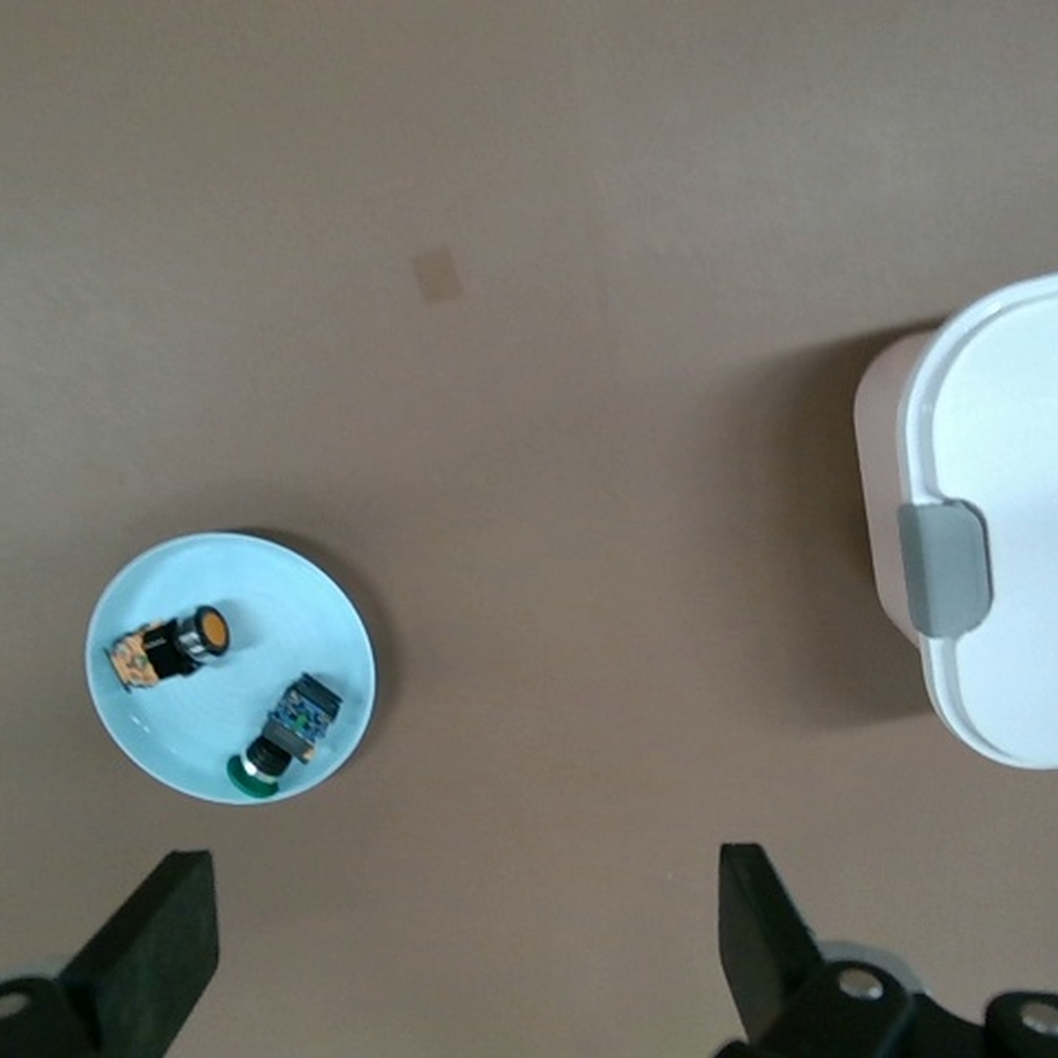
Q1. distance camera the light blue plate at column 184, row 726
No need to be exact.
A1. 57cm.

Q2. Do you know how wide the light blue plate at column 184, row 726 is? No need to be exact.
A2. 19cm.

